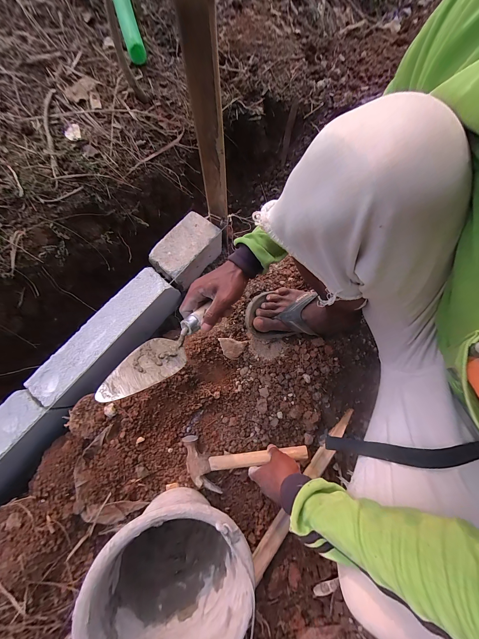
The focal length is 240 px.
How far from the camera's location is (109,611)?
0.37m

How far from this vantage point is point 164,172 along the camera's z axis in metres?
0.58

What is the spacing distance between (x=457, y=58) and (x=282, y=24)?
0.90 meters

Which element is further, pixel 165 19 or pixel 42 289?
pixel 165 19

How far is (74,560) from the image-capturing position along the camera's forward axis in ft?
1.53

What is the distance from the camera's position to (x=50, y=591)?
44.9 cm

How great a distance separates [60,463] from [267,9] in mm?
1331

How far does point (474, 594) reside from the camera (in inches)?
7.66

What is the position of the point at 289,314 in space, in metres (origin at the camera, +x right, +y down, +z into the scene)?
(0.110, -0.011, 0.514)

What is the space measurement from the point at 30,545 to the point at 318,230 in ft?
2.33

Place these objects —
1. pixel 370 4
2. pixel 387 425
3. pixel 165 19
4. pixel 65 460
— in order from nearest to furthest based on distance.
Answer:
pixel 387 425 → pixel 65 460 → pixel 165 19 → pixel 370 4

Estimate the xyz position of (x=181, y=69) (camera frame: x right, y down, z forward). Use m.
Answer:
(-0.150, -0.649, 0.612)

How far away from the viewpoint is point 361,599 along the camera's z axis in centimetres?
29.7

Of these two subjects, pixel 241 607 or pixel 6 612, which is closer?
pixel 241 607

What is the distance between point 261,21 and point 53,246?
85.8 centimetres

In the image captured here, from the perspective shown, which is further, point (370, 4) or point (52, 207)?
point (370, 4)

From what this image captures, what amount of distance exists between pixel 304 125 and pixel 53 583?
48.38 inches

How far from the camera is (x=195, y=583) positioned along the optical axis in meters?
0.46

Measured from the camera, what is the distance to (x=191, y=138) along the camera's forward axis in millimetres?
601

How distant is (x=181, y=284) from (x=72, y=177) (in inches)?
12.10

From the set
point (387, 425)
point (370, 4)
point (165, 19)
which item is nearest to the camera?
point (387, 425)

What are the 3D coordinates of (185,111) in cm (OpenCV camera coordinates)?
(-13.6, -52.9, 59.9)

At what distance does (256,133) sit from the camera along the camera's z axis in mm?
689
